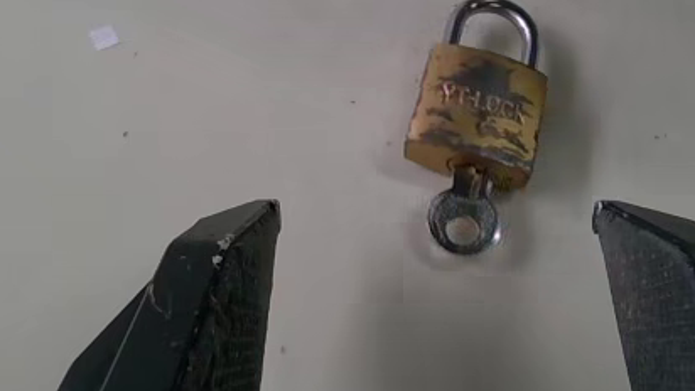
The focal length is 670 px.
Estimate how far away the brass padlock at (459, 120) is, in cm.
12.1
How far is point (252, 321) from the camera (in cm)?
8.5
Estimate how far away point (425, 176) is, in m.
0.128
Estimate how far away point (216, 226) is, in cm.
9.1
